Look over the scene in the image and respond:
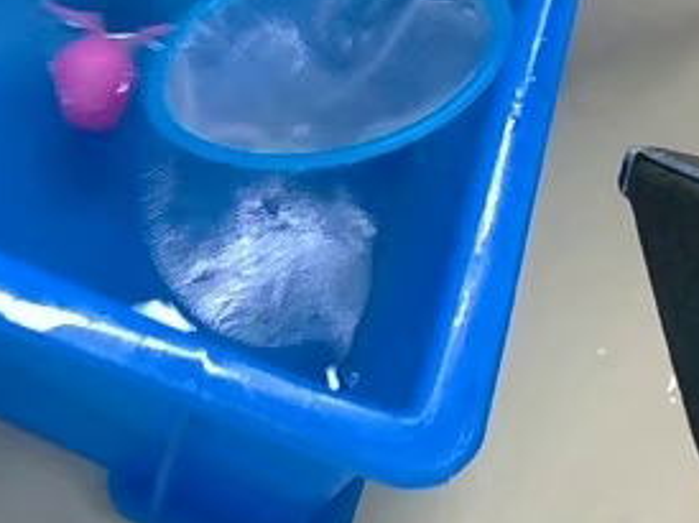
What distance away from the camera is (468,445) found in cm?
14.7

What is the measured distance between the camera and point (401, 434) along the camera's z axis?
0.475ft

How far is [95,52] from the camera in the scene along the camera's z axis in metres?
0.216

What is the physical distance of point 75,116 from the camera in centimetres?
21.9

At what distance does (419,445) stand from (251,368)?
0.026 metres

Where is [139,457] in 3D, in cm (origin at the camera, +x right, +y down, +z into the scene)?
(-4.0, 3.6, 19.2)

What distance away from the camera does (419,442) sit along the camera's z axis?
145mm

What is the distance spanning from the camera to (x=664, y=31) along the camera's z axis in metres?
0.328

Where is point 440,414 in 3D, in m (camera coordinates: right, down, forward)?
(0.012, 0.021, 0.148)

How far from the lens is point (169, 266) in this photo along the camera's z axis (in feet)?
0.700

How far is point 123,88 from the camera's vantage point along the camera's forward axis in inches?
8.68

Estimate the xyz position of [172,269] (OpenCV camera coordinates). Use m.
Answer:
(-0.038, 0.001, 0.213)

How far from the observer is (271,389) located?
143mm
